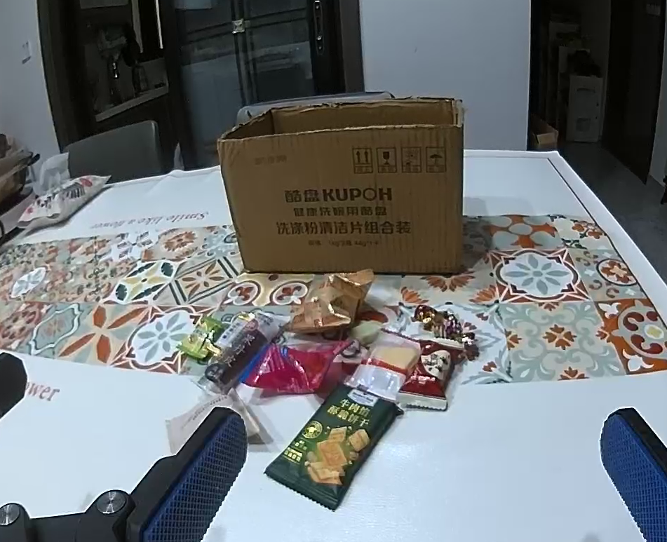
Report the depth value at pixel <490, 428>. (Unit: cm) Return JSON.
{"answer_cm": 25.7}
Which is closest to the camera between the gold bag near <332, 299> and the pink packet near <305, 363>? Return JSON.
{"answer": "pink packet"}
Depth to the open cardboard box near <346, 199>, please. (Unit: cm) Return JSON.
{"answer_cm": 39.3}
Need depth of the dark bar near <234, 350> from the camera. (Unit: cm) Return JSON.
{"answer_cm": 34.0}
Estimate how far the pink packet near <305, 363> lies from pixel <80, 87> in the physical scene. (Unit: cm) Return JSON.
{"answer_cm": 225.1}
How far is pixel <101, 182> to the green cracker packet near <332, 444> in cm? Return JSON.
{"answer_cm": 91.0}
